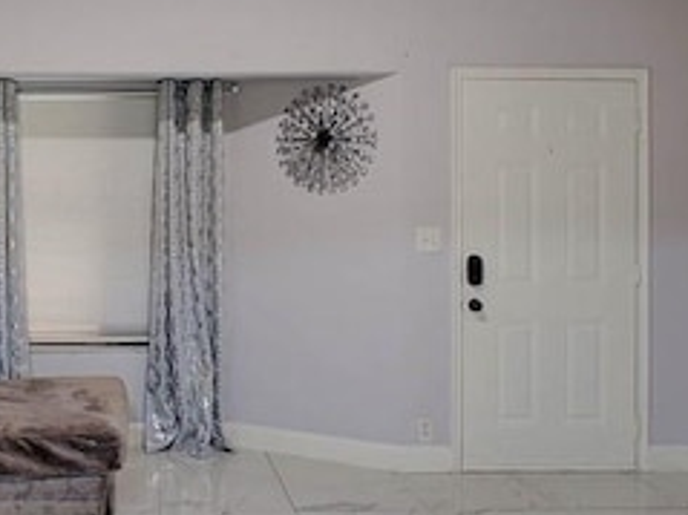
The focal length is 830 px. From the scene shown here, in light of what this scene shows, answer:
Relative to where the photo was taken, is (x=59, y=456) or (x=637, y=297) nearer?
(x=59, y=456)

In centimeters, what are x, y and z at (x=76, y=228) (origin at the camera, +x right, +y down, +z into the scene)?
(-155, -17, 454)

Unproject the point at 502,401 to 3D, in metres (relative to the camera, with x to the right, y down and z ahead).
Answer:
(0.71, 0.70, 4.33)

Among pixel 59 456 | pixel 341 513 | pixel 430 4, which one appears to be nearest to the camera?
pixel 59 456

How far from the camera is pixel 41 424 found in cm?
275

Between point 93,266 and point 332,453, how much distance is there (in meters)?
1.67

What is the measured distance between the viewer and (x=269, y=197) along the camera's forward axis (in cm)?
440

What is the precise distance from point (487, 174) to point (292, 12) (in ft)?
4.04

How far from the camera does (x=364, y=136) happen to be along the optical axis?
13.9 ft

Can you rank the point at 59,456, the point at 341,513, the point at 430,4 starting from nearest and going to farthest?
the point at 59,456 < the point at 341,513 < the point at 430,4

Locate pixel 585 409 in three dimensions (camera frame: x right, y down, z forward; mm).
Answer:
(1112, 739, 4439)

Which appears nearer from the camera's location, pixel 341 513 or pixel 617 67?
pixel 341 513

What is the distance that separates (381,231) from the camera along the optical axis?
13.8ft

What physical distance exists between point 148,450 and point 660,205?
284cm

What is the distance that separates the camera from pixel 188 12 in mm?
3835

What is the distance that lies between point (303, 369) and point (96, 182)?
5.15ft

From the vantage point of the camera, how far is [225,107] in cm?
447

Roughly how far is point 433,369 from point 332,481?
74 cm

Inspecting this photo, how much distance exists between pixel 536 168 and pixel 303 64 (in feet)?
4.09

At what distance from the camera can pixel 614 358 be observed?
4.47m

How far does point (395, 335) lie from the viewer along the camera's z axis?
421cm

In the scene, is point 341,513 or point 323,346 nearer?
point 341,513

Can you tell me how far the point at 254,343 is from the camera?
4457 mm
